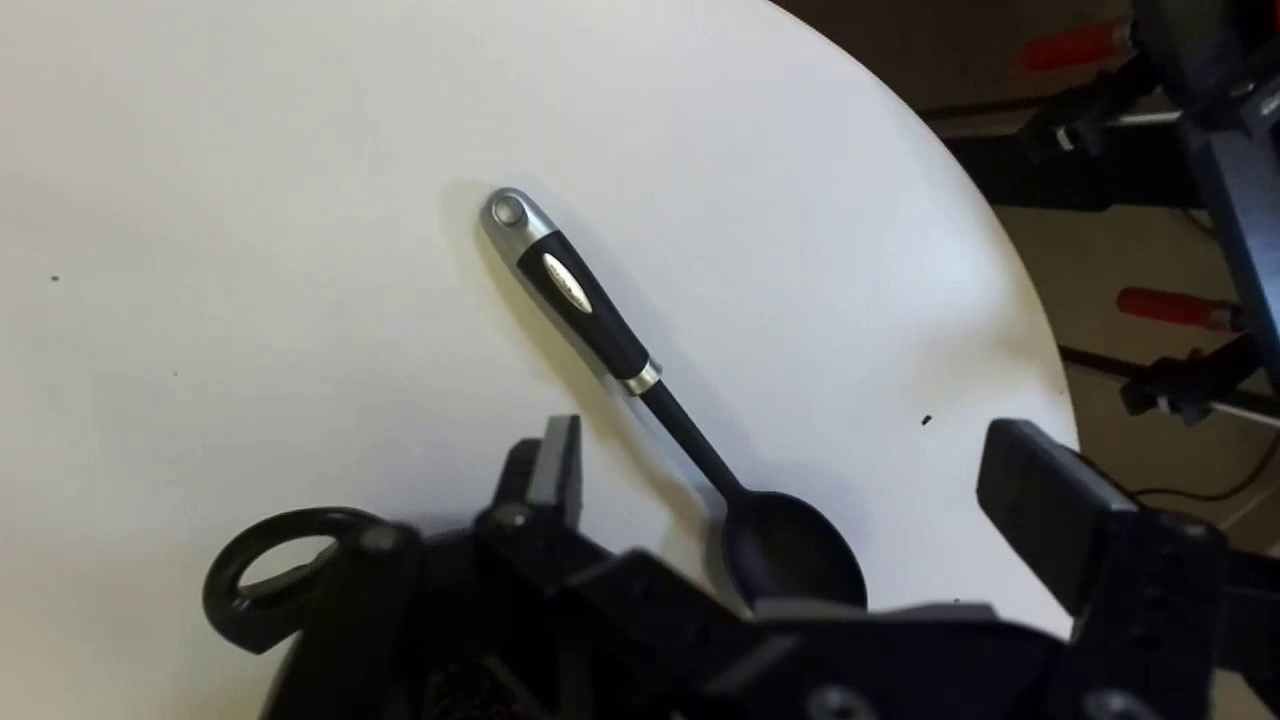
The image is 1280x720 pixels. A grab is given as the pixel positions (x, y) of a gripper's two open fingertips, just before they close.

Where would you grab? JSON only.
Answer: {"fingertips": [[206, 528], [336, 583]]}

